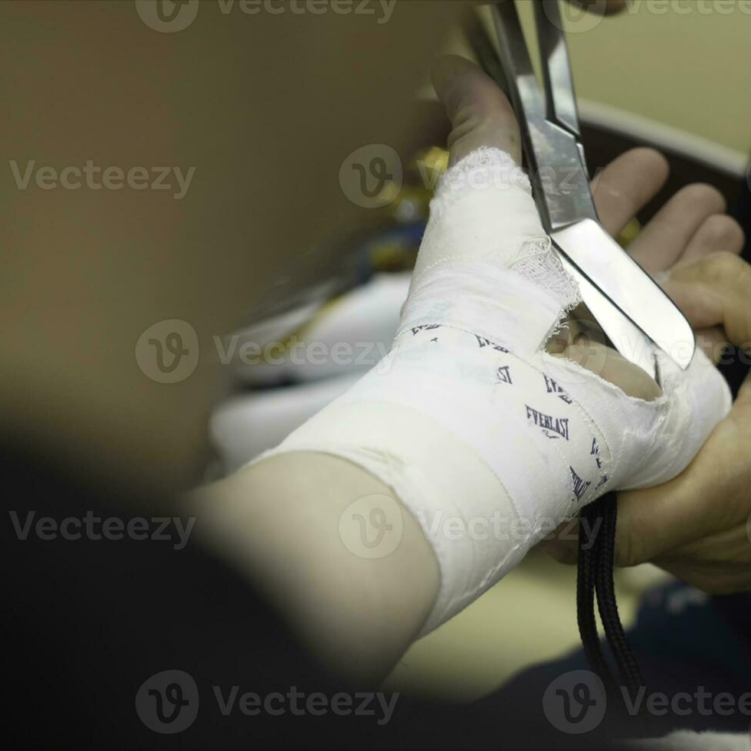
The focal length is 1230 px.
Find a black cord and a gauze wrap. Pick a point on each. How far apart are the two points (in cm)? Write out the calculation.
Black cord: at (605, 594), depth ≈ 44.7 cm
Gauze wrap: at (499, 392), depth ≈ 38.8 cm
Difference in the image plane ≈ 8.3 cm
Depth difference = 44.7 - 38.8 = 5.9 cm
Straight-line distance = √(difference in the image plane² + depth difference²) = √(8.3² + 5.9²) = 10.2 cm
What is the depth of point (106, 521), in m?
0.232
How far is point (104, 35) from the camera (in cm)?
22.8
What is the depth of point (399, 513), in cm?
34.6
